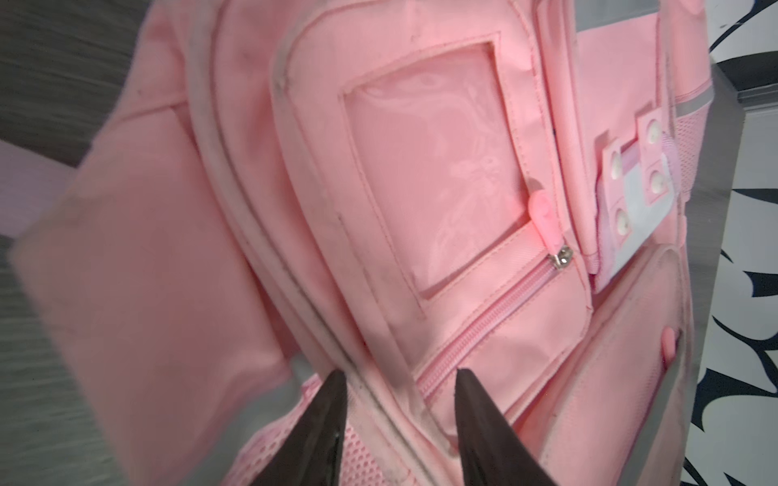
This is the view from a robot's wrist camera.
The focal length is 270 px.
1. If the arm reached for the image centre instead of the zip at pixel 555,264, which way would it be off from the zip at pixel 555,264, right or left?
Left.
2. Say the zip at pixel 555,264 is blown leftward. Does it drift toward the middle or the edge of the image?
The middle.
